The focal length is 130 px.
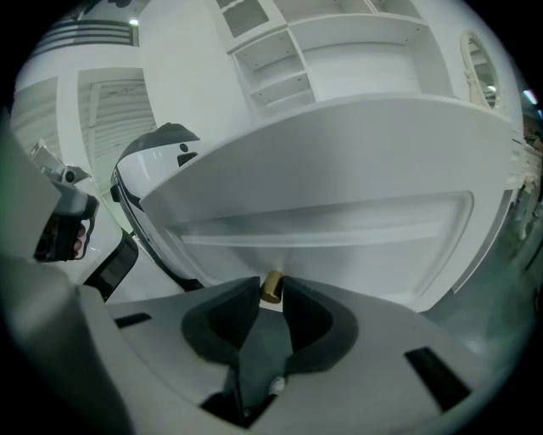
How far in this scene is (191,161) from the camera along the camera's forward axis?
0.286 ft

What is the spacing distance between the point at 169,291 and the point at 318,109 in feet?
2.789

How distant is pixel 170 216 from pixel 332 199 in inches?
6.32

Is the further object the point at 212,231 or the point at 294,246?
the point at 212,231

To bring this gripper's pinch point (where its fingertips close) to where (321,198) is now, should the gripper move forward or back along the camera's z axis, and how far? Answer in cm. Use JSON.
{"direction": "back", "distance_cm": 3.7}

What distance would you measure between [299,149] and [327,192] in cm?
2.7

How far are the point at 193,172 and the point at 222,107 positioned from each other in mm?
979

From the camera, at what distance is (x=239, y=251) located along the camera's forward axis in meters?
0.114

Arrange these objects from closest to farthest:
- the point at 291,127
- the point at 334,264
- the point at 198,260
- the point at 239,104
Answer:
the point at 291,127, the point at 334,264, the point at 198,260, the point at 239,104

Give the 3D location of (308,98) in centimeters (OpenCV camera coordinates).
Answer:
(20.6, -64.9, 54.9)

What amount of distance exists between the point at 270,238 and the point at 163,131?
2.597 ft

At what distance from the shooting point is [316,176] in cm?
6.4

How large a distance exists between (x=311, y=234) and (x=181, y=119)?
4.315ft

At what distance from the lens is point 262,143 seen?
64 mm

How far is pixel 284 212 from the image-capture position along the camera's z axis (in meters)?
0.085

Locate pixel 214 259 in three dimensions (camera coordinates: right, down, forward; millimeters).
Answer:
(-63, 48, 131)

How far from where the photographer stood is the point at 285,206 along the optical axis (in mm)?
81

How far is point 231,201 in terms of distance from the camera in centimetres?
9.4

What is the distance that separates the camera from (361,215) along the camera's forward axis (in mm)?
68

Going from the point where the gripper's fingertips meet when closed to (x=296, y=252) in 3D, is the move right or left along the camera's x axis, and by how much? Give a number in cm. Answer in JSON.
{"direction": "right", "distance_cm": 2.7}

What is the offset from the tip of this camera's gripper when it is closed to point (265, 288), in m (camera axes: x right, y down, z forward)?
(0.003, 0.007, -0.008)

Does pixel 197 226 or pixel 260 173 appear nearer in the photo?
pixel 260 173

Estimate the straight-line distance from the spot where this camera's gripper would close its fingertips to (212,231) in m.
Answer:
0.063

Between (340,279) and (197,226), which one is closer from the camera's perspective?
(340,279)

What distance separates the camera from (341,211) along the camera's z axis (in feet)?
0.234

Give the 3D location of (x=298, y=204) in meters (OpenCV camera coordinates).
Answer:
(0.017, -0.007, 0.077)

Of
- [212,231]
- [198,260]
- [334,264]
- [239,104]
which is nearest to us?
[334,264]
